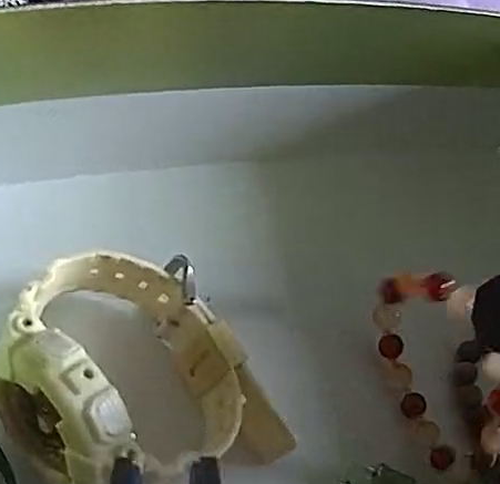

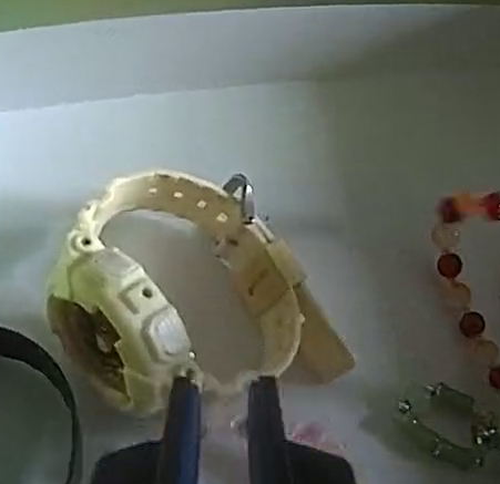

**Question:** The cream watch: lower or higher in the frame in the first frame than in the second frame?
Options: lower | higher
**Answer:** lower

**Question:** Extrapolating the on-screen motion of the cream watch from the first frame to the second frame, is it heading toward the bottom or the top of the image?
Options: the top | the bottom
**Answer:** the top

